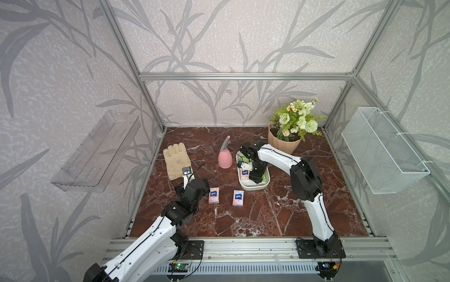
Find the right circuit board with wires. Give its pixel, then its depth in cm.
(326, 270), 73.5 cm
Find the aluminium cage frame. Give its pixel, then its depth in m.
(319, 250), 0.665 m
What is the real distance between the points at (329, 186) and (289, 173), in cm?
52.0
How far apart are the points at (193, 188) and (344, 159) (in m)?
0.960
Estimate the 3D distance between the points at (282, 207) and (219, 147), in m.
0.515
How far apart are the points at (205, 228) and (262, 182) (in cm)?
35.9
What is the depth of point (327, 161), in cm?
105.4
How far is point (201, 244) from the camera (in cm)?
76.2
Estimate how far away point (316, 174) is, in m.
0.587
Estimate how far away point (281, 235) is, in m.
0.790
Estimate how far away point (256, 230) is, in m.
0.802
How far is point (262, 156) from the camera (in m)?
0.699
